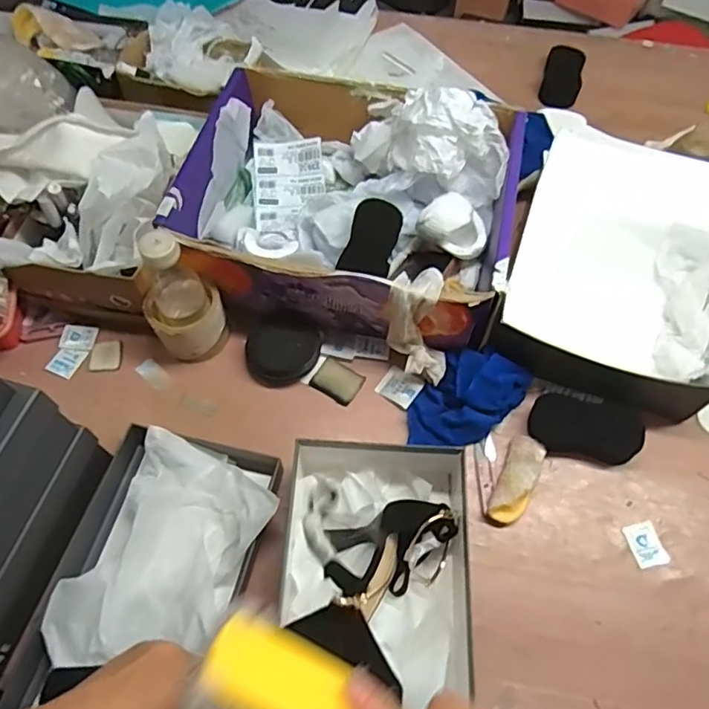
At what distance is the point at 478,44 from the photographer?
3.546 feet

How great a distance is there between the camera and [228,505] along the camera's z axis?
615mm

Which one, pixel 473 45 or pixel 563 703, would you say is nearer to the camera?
pixel 563 703

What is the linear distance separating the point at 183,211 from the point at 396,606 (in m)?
0.512

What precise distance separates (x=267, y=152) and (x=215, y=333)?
12.01 inches

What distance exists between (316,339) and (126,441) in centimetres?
25.2

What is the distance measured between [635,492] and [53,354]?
29.29 inches

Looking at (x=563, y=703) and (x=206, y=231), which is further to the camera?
(x=206, y=231)

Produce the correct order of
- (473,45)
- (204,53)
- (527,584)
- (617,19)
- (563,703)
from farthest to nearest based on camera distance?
(617,19) → (473,45) → (204,53) → (527,584) → (563,703)

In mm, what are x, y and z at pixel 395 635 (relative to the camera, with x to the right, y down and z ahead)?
(41, 278, 564)

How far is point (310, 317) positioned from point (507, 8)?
198.0cm

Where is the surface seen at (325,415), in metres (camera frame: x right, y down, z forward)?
(-0.035, 0.076, 0.700)

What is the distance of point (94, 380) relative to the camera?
72.7 centimetres

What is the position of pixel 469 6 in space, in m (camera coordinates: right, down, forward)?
(0.425, -1.288, 2.102)

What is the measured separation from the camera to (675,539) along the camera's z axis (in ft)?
2.099

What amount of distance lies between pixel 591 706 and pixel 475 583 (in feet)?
0.498

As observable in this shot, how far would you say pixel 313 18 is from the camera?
1050 millimetres

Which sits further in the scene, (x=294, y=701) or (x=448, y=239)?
(x=448, y=239)

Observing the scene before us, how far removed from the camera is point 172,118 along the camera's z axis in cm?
81.8

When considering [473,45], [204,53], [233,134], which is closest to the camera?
[233,134]

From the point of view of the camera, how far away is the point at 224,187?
788mm

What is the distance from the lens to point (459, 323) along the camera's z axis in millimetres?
688

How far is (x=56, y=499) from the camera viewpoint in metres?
0.578
